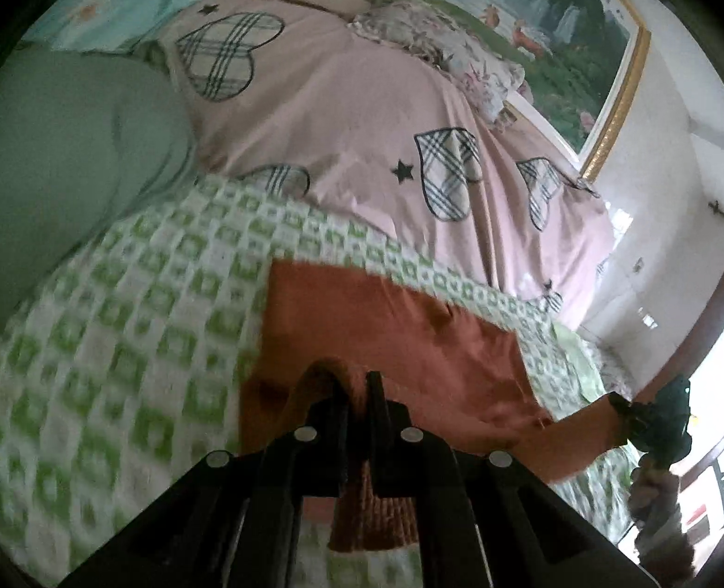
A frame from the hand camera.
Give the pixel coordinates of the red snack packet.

Not visible

What depth would a depth sensor at the camera report for the spot at pixel <373, 265>? Give it in meters.

Approximately 0.502 m

Find the green-and-white patterned blanket. Give the pixel, then the depth in meters.

<145, 327>, 0.220 m

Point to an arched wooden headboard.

No arched wooden headboard in this image

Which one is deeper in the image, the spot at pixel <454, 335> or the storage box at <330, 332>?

Storage box not visible

